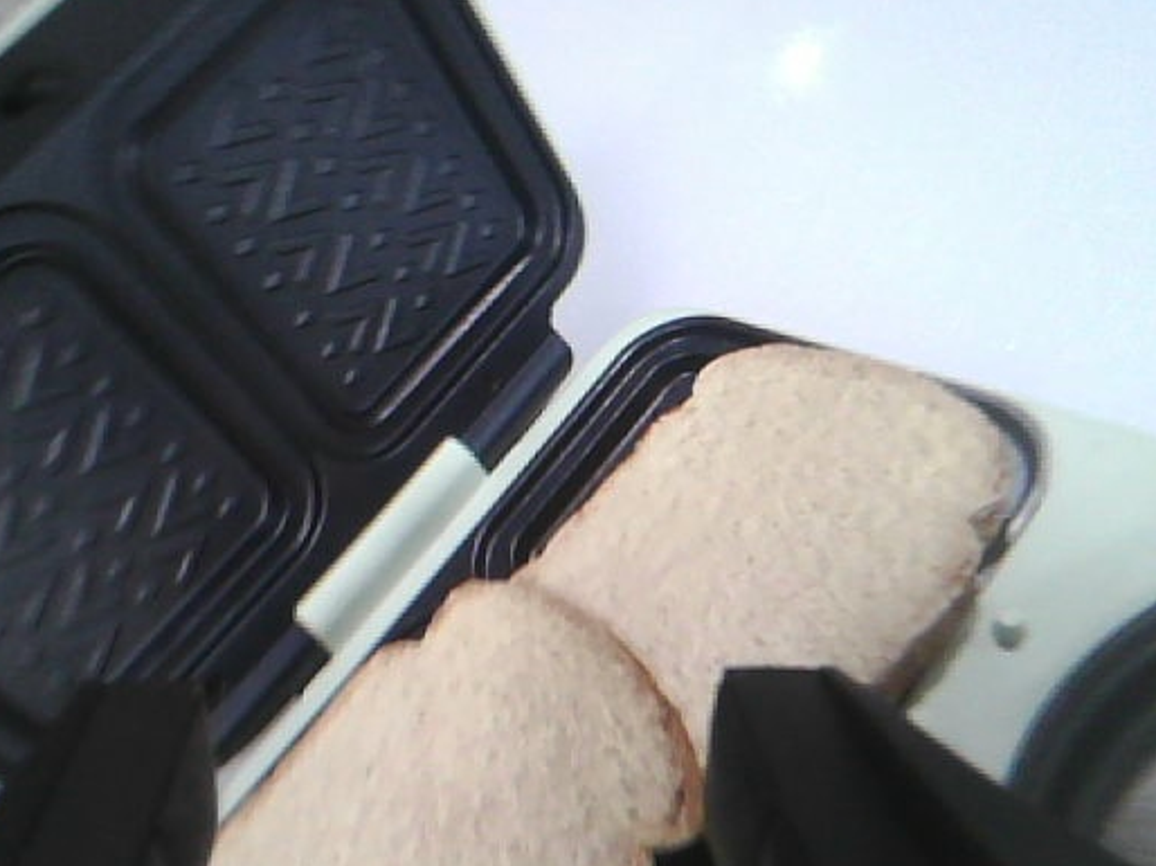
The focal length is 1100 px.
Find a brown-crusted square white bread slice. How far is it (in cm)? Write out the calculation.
Pixel: (801, 518)
Edges: (660, 685), (937, 385)
Apparent size = sqrt((937 - 660)**2 + (685 - 385)**2) = 408 px
Physical size ~ 10.5 cm
Depth = focal length * physical size / apparent size = 1100 * 10.5 / 408 = 28.3 cm
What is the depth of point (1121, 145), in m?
0.393
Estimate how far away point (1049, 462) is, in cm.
27.3
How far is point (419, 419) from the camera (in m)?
0.355
